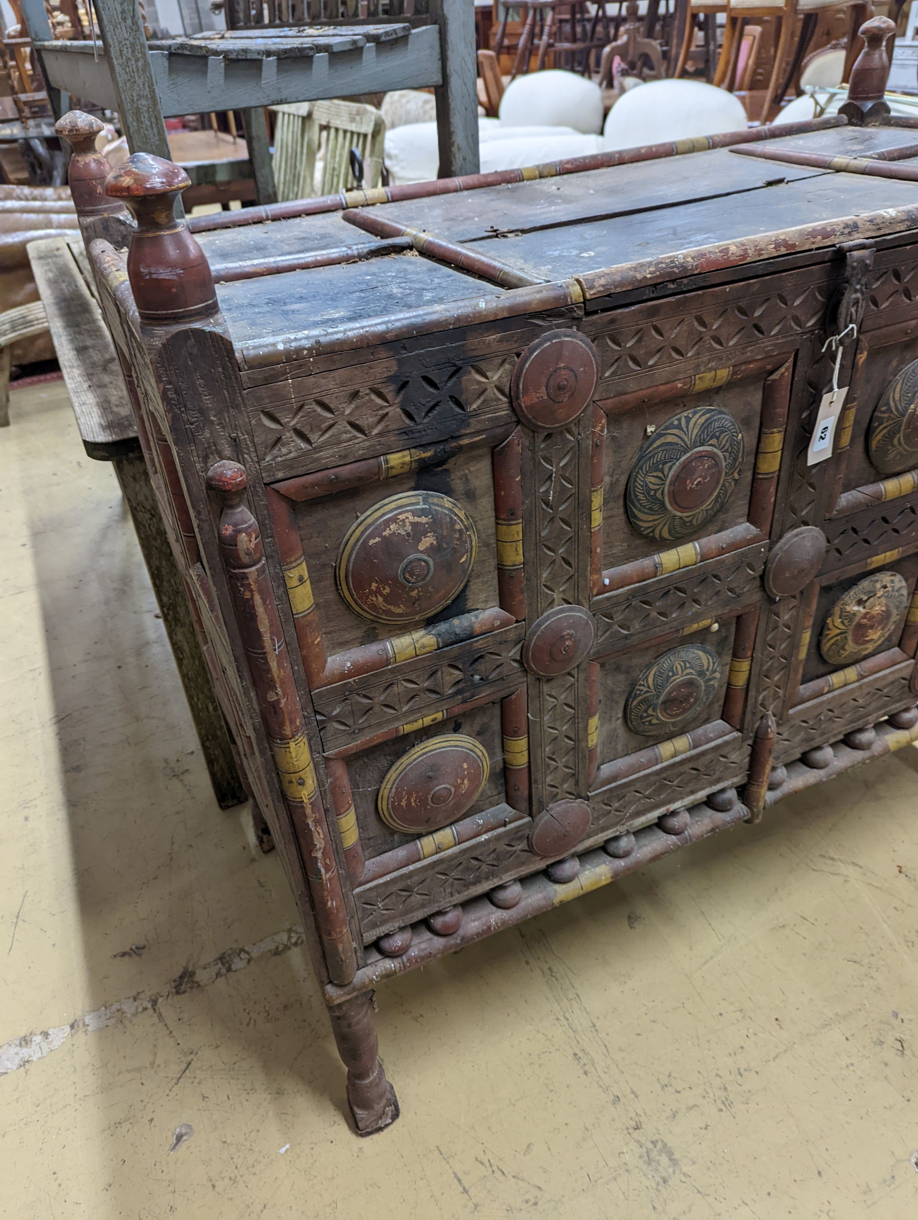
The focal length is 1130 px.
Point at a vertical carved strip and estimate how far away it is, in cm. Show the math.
Position in the image: (281, 710)
Edges: (222, 461), (346, 981)
Apparent size = √((346 − 222)² + (981 − 461)²) = 535 px
Real size ≈ 39.7 cm
Depth = focal length × real size / apparent size = 1130 × 39.7 / 535 = 83.9 cm
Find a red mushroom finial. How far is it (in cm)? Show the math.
Position in the image: (162, 243)
Edges: (138, 152), (183, 321)
Apparent size = √((183 − 138)² + (321 − 152)²) = 175 px
Real size ≈ 11.2 cm
Depth = focal length × real size / apparent size = 1130 × 11.2 / 175 = 72.3 cm
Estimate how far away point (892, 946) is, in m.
1.164
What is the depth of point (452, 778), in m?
0.969
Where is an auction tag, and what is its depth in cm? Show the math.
Position in the image: (826, 426)
Edges: (813, 465), (842, 385)
Apparent size = √((842 − 813)² + (465 − 385)²) = 85 px
Real size ≈ 7.2 cm
Depth = focal length × real size / apparent size = 1130 × 7.2 / 85 = 95.7 cm
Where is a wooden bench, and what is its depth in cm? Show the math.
Position in the image: (132, 477)
Edges: (49, 238), (263, 843)
Apparent size = √((263 − 49)² + (843 − 238)²) = 642 px
Real size ≈ 77.2 cm
Depth = focal length × real size / apparent size = 1130 × 77.2 / 642 = 135.9 cm
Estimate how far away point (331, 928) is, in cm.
94.5
